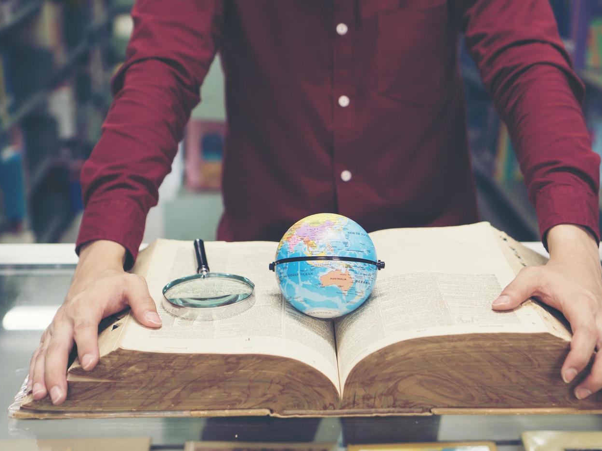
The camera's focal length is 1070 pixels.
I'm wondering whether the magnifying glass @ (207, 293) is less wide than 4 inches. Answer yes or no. Yes.
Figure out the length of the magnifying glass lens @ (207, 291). 3.1 inches.
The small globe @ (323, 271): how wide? 3.5 inches.
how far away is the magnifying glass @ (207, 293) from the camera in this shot 37.0 inches.
